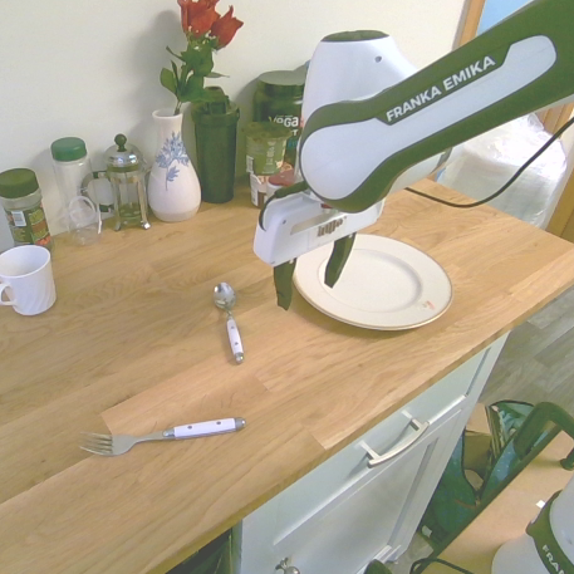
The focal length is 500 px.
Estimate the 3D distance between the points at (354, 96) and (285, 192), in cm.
12.5
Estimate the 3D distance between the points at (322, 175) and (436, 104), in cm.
10.8
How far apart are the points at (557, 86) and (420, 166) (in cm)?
13.7
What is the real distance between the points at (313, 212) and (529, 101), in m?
0.288
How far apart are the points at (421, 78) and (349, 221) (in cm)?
29.5
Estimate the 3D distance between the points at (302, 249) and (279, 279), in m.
0.064
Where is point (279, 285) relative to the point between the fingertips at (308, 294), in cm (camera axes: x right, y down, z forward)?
-4.7, -1.4, -4.2
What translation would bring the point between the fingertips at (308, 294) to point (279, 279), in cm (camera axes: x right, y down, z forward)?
-4.8, -2.2, -5.1
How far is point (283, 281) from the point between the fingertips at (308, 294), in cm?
7.5
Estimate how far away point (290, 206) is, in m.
0.571
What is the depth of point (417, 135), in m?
0.373
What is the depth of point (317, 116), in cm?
43.9
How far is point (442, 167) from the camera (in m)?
0.480
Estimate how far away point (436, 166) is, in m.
0.465
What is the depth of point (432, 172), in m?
0.473
